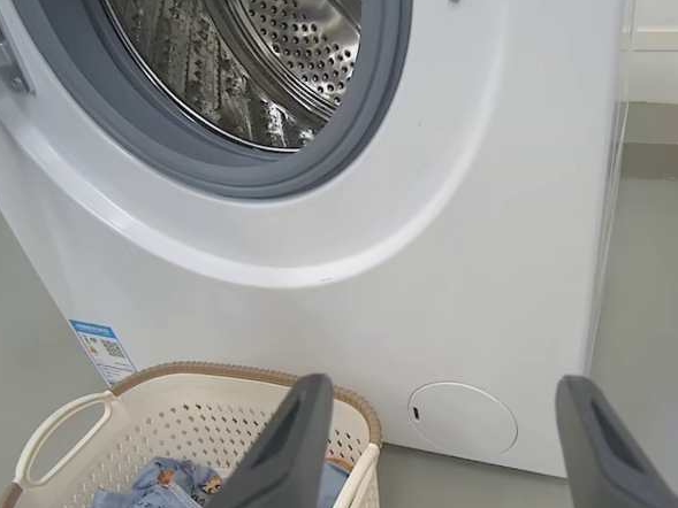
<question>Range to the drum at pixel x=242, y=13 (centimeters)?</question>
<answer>roughly 75.2 centimetres</answer>
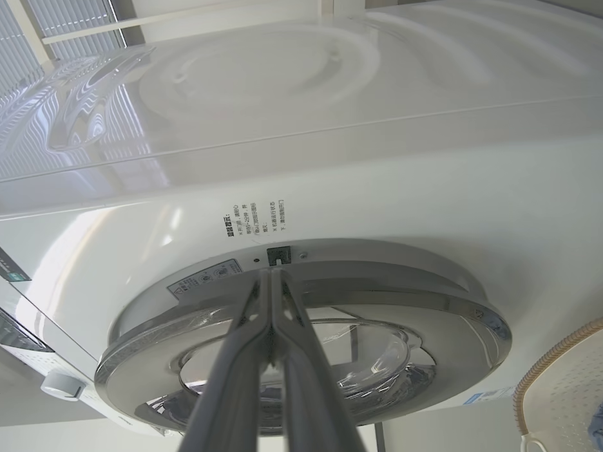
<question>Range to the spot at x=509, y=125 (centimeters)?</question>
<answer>roughly 23.3 centimetres</answer>
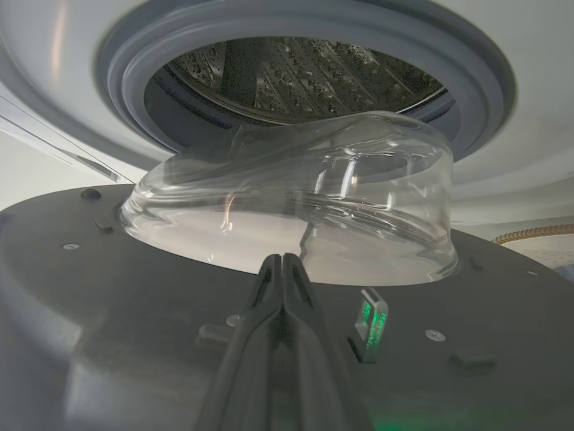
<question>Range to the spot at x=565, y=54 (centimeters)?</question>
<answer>roughly 12.0 centimetres</answer>
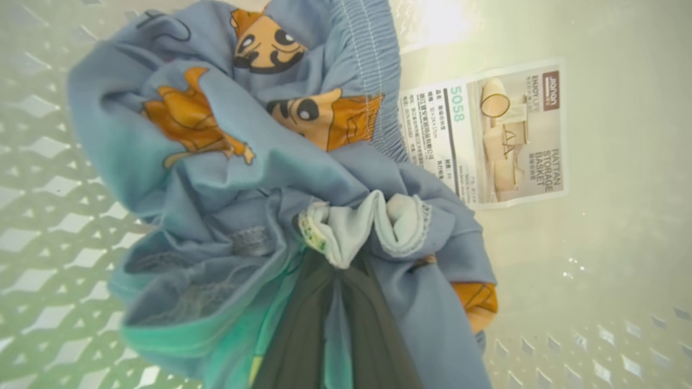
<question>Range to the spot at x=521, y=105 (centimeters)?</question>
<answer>roughly 10.9 centimetres</answer>
